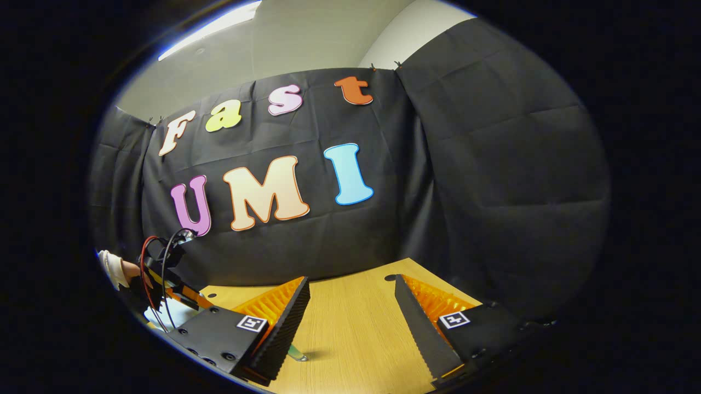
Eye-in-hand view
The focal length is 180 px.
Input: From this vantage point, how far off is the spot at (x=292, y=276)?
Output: 699 mm.
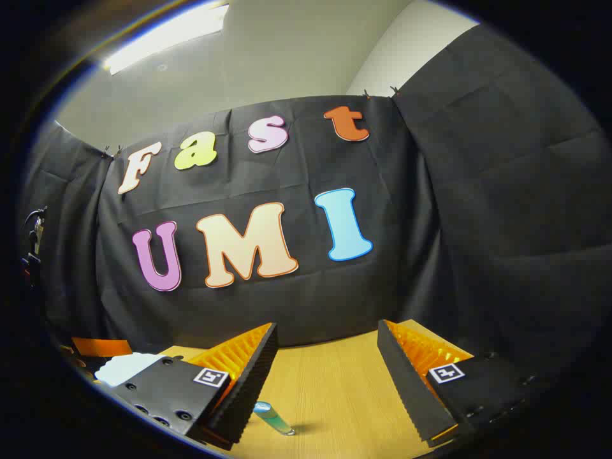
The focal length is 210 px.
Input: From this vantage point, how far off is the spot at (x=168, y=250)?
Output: 709 mm.
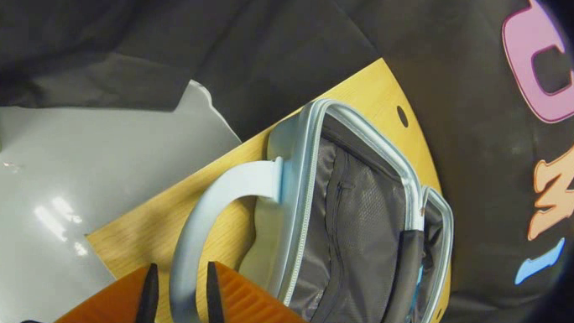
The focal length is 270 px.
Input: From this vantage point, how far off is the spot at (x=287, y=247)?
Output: 144 mm.
